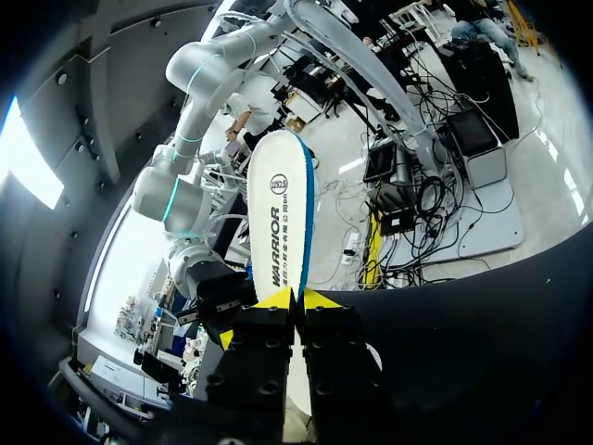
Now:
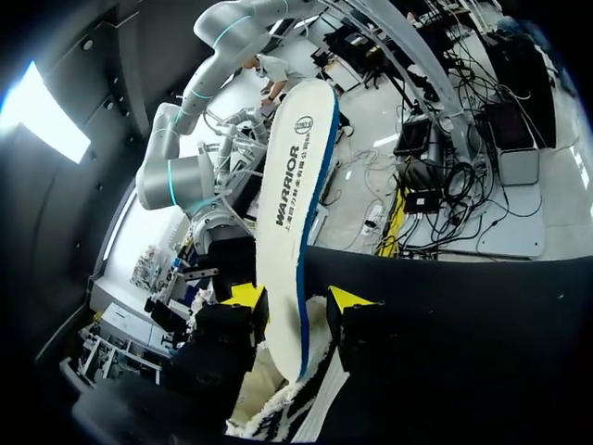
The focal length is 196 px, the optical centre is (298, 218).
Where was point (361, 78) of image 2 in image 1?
[321, 108]
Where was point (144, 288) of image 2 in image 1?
[129, 340]
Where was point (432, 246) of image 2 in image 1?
[414, 262]
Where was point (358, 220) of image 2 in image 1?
[336, 250]
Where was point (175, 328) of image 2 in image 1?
[168, 379]
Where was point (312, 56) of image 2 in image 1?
[272, 90]
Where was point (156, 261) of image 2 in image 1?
[137, 312]
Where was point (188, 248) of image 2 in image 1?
[168, 297]
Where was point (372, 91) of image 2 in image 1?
[333, 119]
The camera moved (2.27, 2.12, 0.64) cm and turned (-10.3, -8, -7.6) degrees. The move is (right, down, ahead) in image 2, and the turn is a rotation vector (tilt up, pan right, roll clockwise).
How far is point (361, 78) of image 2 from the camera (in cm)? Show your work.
Same point in image 1: (321, 108)
Lens distortion: too large to triangulate
Estimated depth ≈ 291.4 cm
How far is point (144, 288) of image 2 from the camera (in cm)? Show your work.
Same point in image 1: (129, 340)
Lens distortion: too large to triangulate
Estimated depth ≈ 344.9 cm
